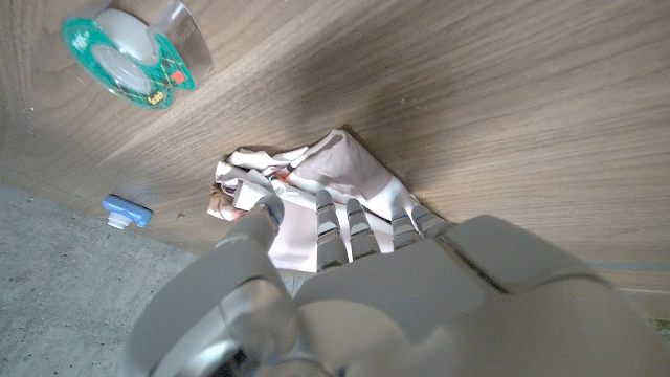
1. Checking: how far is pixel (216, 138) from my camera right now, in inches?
8.8 in
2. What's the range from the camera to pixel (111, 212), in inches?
18.5 in
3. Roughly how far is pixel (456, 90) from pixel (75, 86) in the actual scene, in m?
0.304 m
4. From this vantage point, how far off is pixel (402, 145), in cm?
17.7 cm
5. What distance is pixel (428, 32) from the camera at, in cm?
11.2 cm
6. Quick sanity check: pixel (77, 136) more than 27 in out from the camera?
no
